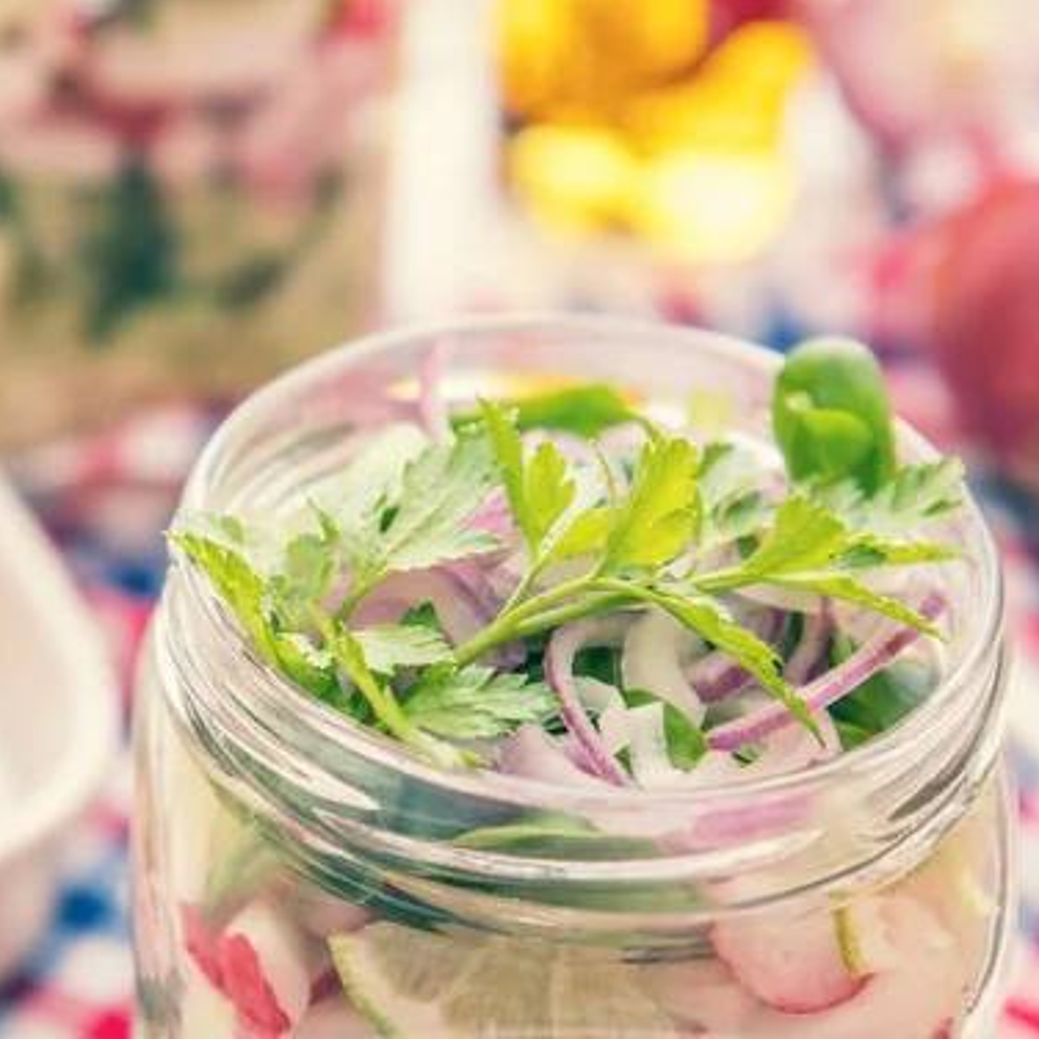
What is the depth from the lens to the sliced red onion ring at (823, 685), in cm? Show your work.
Opposite edges: (714, 748), (944, 604)
Real size across the line of sight ~ 2.6 cm
Size in pixels = sqrt((944 - 714)**2 + (748 - 604)**2) = 271 px
Focal length ~ 3900 px
Depth = focal length * real size / size in pixels = 3900 * 2.6 / 271 = 37.4 cm
